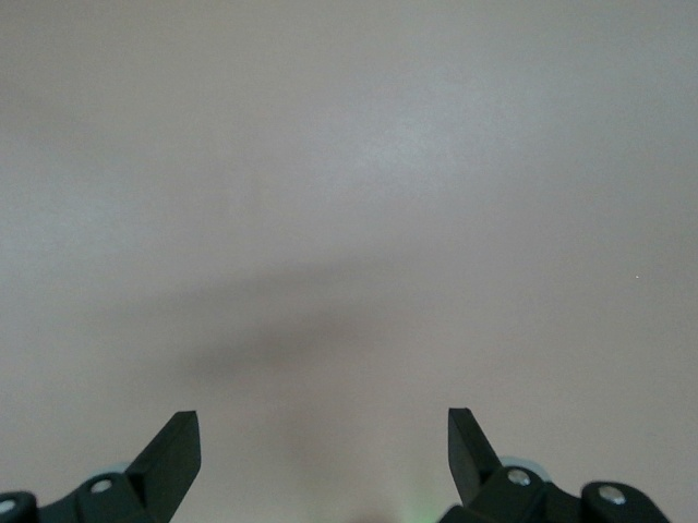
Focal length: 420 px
distance point column 609, row 433 to point column 616, row 74 (meters): 0.540
camera range to point column 312, row 408 (meters): 0.672
point column 616, row 74 depth (from camera) (meters): 0.578
